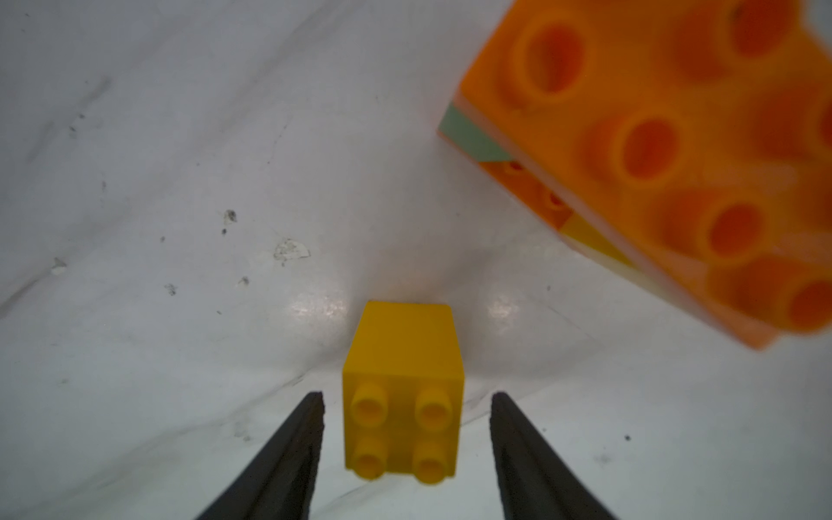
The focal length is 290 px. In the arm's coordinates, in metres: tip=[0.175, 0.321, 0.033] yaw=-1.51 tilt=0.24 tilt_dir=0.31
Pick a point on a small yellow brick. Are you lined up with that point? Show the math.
Small yellow brick: at (403, 392)
Spot straight below the gripper: (408, 415)
Error right in the image ≈ 0.000 m
Error up in the image ≈ 0.022 m
Image right, in the arm's axes = (cos(yaw), sin(yaw)) = (cos(-1.51), sin(-1.51)) = (0.061, -0.998)
Image up, in the arm's axes = (-sin(yaw), cos(yaw)) = (0.998, 0.061)
Move = error right * image right + error up * image up = 0.000 * (0.061, -0.998) + 0.022 * (0.998, 0.061) = (0.022, 0.001) m
New position = tip + move = (0.175, 0.321) + (0.022, 0.001) = (0.197, 0.322) m
Length of the move = sqrt(0.022^2 + 0.001^2) = 0.022 m
Lined up (within 0.02 m)? 0.022 >= 0.02, so no
